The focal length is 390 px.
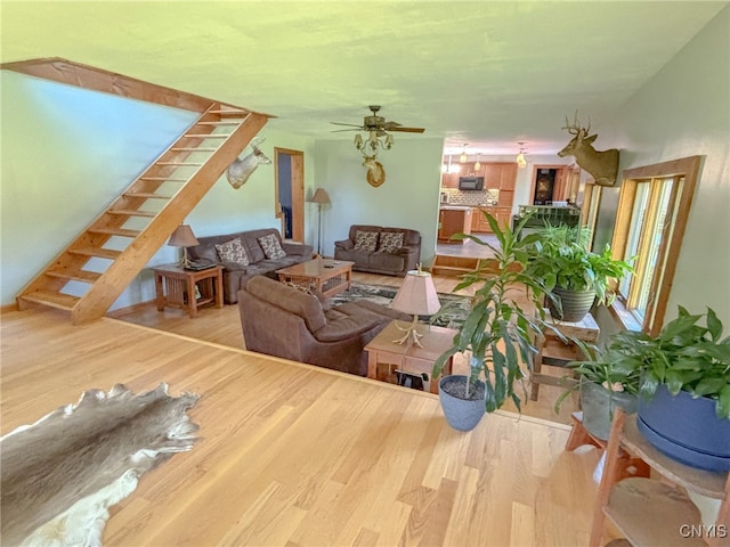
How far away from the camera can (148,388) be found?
2477 mm

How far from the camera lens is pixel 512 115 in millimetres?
4395

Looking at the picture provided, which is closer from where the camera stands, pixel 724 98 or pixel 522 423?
pixel 724 98

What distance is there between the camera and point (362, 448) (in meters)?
1.97

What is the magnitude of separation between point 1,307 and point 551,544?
4.65m

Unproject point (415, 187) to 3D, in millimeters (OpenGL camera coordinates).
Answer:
(943, 1600, -7203)

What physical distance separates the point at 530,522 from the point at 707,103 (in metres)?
2.00

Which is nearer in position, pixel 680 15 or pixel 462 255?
pixel 680 15

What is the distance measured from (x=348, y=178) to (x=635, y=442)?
7044 mm

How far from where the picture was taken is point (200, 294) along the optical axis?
5062 mm

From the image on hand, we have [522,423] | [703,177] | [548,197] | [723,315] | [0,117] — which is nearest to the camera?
[723,315]

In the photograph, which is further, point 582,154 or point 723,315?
point 582,154

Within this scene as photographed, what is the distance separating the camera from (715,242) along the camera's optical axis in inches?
61.1

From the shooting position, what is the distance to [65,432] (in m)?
2.00

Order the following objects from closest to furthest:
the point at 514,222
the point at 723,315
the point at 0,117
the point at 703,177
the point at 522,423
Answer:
the point at 723,315
the point at 703,177
the point at 522,423
the point at 0,117
the point at 514,222

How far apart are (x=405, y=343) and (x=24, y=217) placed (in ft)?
12.1

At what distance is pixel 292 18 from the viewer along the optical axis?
1.89 meters

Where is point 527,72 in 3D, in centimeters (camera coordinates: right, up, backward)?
(112, 139, -267)

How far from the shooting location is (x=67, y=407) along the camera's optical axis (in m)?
2.21

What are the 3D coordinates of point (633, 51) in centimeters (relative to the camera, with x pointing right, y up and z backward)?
(155, 128, -223)

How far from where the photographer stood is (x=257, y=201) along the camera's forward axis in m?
6.41

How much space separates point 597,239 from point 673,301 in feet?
7.24

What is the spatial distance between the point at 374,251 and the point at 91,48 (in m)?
5.10
